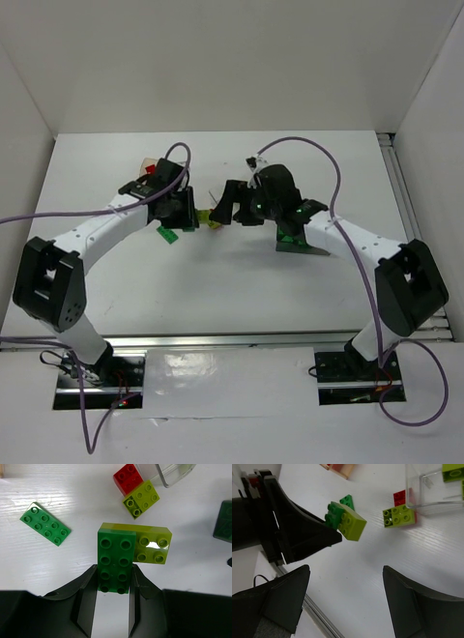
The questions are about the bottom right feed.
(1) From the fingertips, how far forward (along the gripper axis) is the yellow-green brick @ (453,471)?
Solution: 0.131m
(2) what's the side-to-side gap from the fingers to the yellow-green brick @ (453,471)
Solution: Right 0.149m
